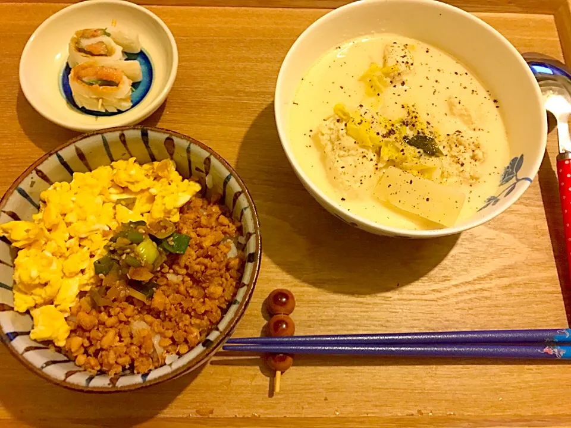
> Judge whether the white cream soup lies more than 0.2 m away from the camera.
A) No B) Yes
B) Yes
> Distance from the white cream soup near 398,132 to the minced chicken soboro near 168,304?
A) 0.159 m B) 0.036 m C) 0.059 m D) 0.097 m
A) 0.159 m
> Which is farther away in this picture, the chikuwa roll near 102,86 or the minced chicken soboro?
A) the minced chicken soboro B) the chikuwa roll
B) the chikuwa roll
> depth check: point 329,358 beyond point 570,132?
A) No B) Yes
A) No
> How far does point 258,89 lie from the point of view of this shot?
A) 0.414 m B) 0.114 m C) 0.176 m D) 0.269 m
A) 0.414 m
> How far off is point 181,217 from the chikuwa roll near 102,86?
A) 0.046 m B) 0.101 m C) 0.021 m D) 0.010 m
B) 0.101 m
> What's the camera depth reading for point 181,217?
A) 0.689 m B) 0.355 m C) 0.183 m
B) 0.355 m
